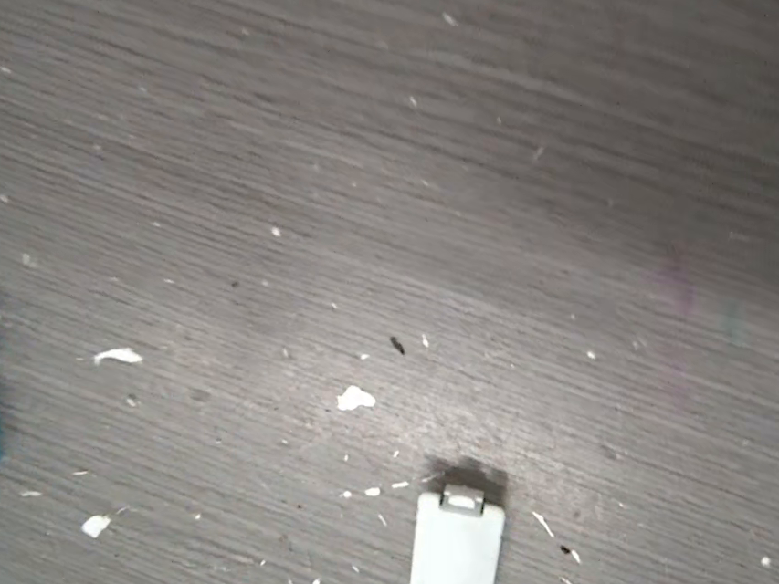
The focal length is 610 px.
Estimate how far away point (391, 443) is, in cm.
18.1
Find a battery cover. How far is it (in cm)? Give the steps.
Location: (454, 578)
Opposite edges: (410, 573), (494, 582)
Size in the image = sqrt((494 - 410)^2 + (582 - 573)^2) = 84 px
Real size ≈ 2.5 cm
Distance = focal length * real size / size in the image = 610 * 2.5 / 84 = 18.2 cm
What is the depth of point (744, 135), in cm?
14.4
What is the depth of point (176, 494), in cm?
19.8
